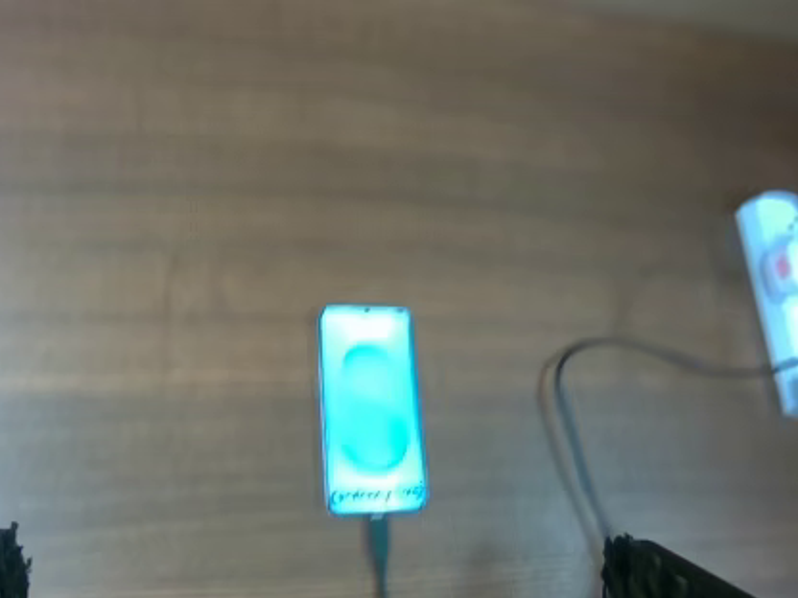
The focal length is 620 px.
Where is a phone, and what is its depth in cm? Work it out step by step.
Location: (375, 470)
Edges: (364, 305), (377, 512)
Apparent size = √((377 - 364)² + (512 - 305)²) = 207 px
Physical size ≈ 14.8 cm
Distance from the camera = focal length · physical size / apparent size = 620 · 14.8 / 207 = 44.3 cm
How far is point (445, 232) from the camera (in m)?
0.508
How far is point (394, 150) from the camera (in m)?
0.518
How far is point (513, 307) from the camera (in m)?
0.504
